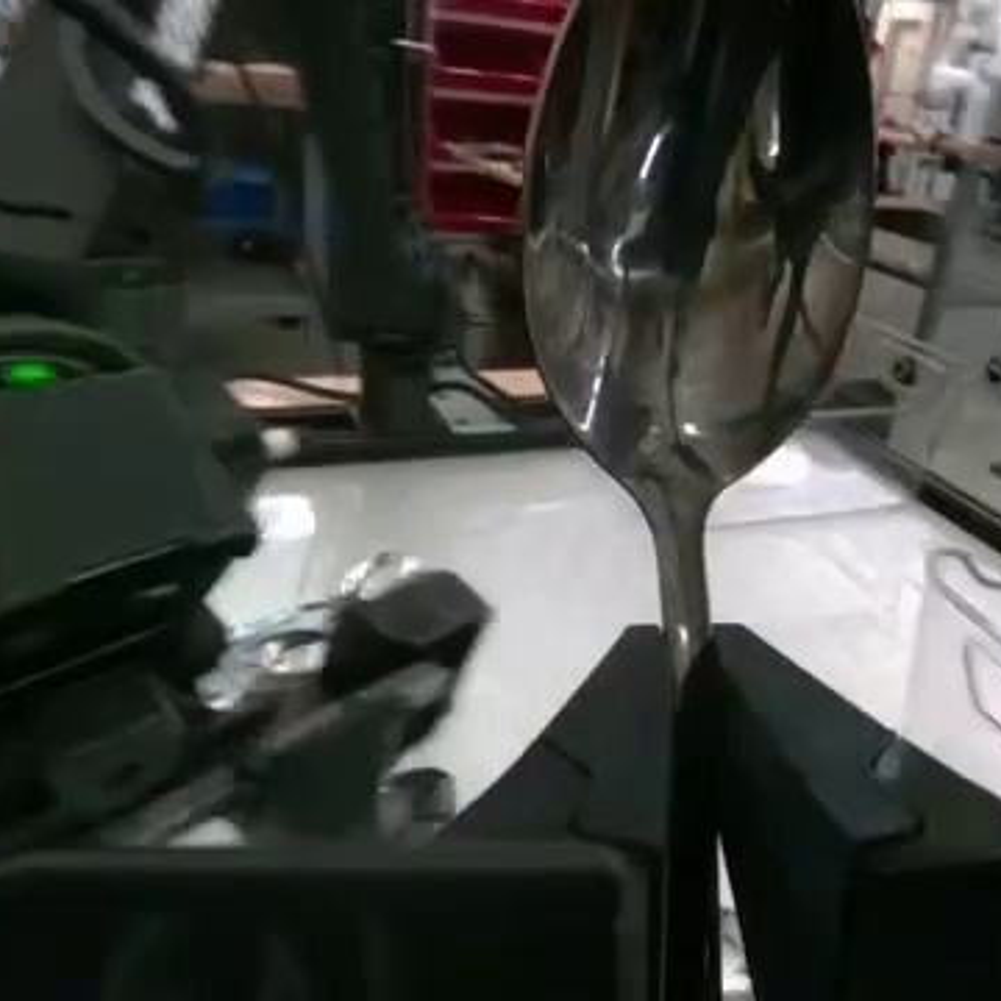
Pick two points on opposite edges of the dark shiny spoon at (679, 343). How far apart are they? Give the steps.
True size ≈ 3.8 cm
Opposite edges: (532, 343), (843, 343)
Size in pixels = 843 - 532 = 311 px
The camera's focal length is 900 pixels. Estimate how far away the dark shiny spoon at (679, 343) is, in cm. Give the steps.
Distance from the camera = focal length × true size / size in pixels = 900 × 3.8 / 311 = 11.0 cm
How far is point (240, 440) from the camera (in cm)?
16.0
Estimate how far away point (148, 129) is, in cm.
24.9
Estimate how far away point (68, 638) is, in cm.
14.8
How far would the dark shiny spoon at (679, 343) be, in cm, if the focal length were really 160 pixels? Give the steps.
Distance from the camera = focal length × true size / size in pixels = 160 × 3.8 / 311 = 2.0 cm
